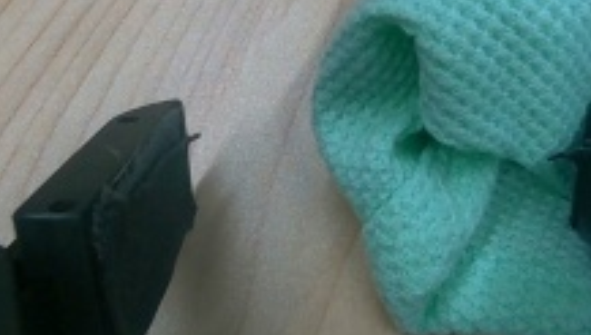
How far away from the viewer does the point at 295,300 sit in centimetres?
9.9

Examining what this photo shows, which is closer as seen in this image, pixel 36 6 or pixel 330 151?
pixel 330 151

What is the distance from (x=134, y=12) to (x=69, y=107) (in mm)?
23

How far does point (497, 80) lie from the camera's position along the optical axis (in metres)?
0.08

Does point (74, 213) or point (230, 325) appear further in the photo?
point (230, 325)

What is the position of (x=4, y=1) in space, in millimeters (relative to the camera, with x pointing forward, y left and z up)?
(124, 59, 34)

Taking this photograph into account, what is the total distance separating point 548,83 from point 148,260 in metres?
0.06

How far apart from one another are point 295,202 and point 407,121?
0.03 m

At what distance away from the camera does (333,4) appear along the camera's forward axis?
0.12 metres

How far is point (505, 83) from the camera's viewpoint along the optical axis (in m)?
0.09

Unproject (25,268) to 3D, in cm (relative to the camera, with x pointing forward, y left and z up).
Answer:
(6.7, 2.9, -1.1)

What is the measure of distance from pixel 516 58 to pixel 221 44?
58 mm

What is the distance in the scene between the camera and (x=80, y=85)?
116 mm

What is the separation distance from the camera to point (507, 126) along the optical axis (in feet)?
0.28

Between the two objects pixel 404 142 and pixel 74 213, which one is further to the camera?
pixel 404 142

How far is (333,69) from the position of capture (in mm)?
88

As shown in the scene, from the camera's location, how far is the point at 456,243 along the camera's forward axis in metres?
0.09
